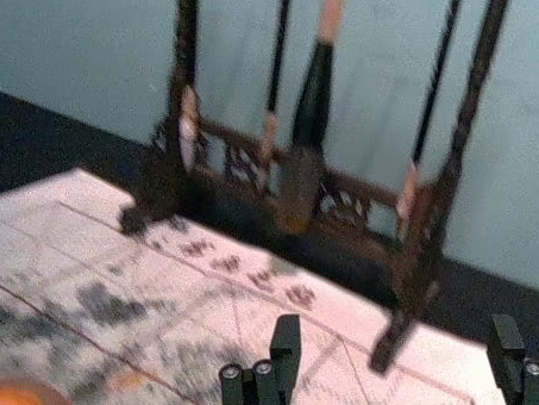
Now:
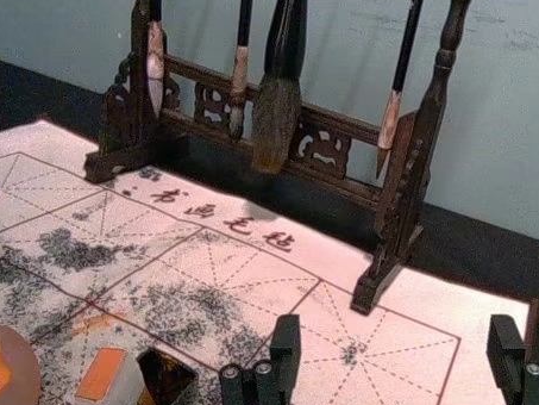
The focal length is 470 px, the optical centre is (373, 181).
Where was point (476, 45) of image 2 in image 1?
[492, 108]
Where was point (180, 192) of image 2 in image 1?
[207, 245]
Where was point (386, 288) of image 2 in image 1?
[402, 348]
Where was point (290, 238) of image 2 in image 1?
[312, 295]
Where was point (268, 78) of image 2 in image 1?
[294, 146]
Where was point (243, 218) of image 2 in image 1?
[267, 273]
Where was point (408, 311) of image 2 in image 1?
[424, 372]
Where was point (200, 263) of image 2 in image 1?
[225, 320]
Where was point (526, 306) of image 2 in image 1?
hidden
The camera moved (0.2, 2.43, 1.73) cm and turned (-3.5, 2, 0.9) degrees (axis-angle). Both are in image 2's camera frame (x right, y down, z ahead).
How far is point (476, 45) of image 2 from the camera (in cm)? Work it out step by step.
Match in image 1: (492, 108)
Lens distortion: small
Without the rotation = (492, 108) rotated by (3.5, -2, -0.9) degrees = (475, 77)
Shift in y = 77 - 45 = 32 px
Pixels from centre = 77 - 181 = -104 px
Depth = (focal length × move down - pixels from centre × move ahead) / shift = (470 × 2.43 - (-104) × 1.73) / 32 = (1142.1 - (-179.92)) / 32 = 1322.02 / 32 = 41.3 cm
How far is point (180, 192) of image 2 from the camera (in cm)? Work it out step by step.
Match in image 1: (207, 245)
Lens distortion: small
Without the rotation = (207, 245) rotated by (3.5, -2, -0.9) degrees = (190, 219)
Shift in y = 219 - 192 = 27 px
Pixels from centre = 219 - 181 = 38 px
Depth = (focal length × move down - pixels from centre × move ahead) / shift = (470 × 2.43 - 38 × 1.73) / 27 = (1142.1 - 65.74) / 27 = 1076.36 / 27 = 39.9 cm
